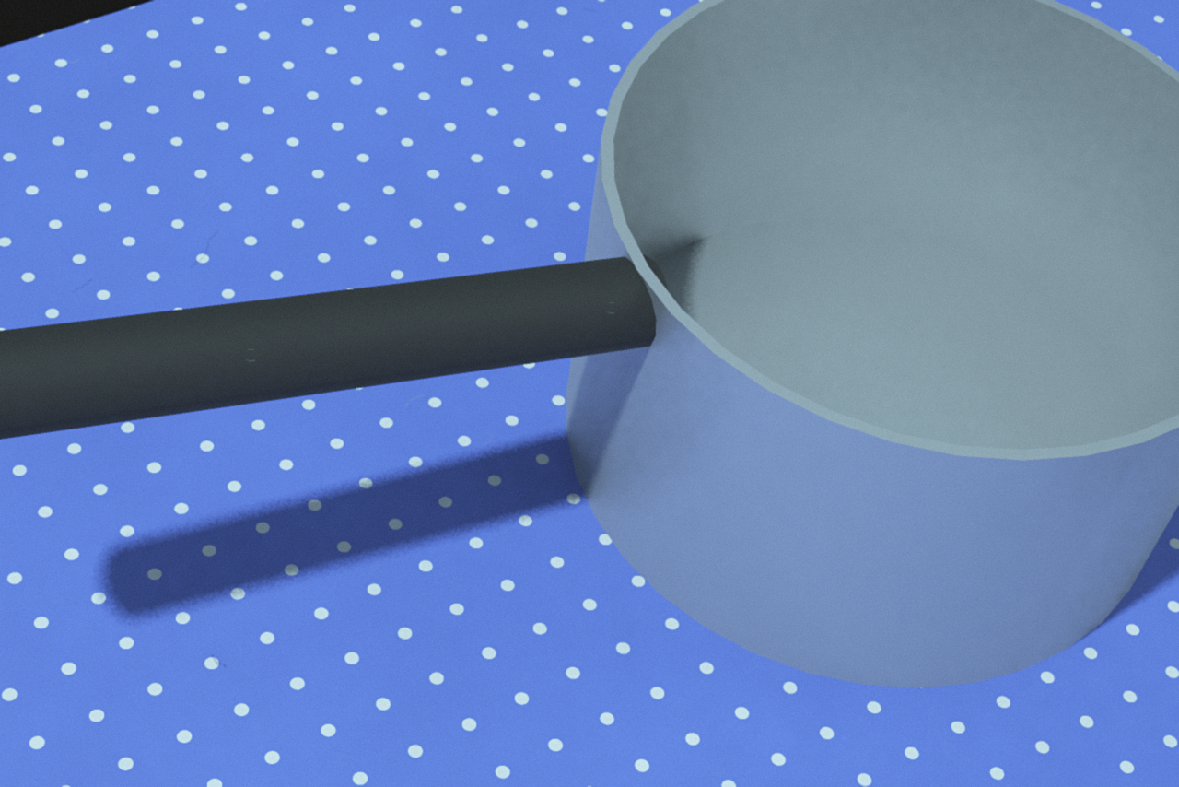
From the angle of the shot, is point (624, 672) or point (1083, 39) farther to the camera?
point (1083, 39)

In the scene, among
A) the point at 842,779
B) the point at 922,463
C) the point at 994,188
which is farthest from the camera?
the point at 994,188

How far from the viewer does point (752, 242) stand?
2.159 ft

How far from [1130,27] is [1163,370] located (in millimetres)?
181

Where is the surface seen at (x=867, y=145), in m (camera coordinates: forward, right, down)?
(0.647, 0.080, -0.071)

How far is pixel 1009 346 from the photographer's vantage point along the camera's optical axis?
644mm

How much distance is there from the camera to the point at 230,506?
0.578 metres

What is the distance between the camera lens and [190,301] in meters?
0.622

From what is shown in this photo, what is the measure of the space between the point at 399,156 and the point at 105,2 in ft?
1.513

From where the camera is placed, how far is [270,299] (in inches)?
18.84

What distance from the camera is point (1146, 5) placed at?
76.1 centimetres

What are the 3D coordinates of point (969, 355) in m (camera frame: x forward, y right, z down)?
(0.639, 0.108, -0.011)

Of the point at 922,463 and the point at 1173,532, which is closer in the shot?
the point at 922,463

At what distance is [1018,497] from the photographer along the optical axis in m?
0.506

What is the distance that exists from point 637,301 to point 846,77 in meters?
0.145

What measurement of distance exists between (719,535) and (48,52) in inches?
10.78

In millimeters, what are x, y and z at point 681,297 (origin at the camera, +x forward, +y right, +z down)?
(640, 26, -27)

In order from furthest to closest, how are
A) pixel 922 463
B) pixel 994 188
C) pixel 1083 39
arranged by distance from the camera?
pixel 994 188
pixel 1083 39
pixel 922 463

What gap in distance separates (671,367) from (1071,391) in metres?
0.164

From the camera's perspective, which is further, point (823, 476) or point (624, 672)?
point (624, 672)

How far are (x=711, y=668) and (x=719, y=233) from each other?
0.491 feet

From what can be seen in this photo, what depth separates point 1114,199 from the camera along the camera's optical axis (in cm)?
62.1

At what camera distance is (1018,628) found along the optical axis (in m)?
0.555
